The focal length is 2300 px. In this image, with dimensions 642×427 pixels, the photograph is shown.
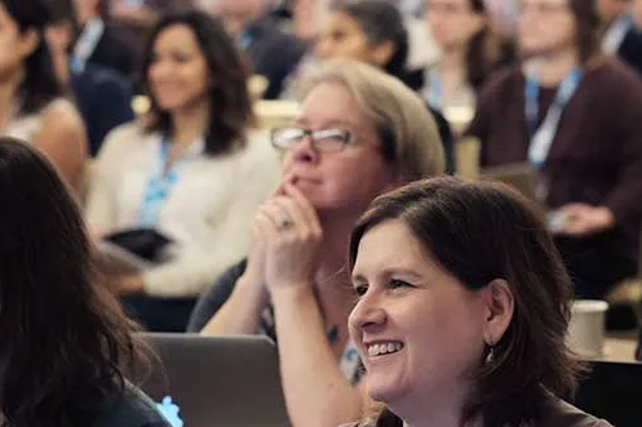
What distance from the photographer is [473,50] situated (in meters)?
9.10

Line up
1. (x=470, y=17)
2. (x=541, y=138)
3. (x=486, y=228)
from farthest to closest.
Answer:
(x=470, y=17) > (x=541, y=138) > (x=486, y=228)

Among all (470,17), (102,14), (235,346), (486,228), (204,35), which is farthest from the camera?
(102,14)

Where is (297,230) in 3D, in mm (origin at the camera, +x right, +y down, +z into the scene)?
(-39, 28, 3867)

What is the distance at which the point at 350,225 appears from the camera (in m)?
4.02

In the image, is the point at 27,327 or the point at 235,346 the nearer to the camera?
the point at 27,327

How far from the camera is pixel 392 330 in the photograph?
254 cm

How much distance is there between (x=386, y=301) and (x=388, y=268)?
38mm

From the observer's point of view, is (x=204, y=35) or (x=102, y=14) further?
(x=102, y=14)

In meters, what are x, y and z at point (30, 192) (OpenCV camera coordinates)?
(-0.38, -0.03, 3.01)

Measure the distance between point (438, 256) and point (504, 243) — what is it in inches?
3.2

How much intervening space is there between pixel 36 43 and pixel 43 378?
171 inches

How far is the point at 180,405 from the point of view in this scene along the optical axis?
145 inches

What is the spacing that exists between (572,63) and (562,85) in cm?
11

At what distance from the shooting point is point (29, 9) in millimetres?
7184

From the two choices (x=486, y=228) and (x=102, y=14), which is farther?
(x=102, y=14)

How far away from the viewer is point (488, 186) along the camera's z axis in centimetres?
265

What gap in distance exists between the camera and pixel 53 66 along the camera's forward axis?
7.24m

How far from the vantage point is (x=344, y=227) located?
4000 millimetres

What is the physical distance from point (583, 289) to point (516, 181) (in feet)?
2.19

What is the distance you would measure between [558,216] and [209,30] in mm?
1350

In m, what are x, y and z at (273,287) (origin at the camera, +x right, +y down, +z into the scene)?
(-0.08, 0.12, 3.86)

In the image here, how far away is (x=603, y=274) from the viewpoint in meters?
7.00
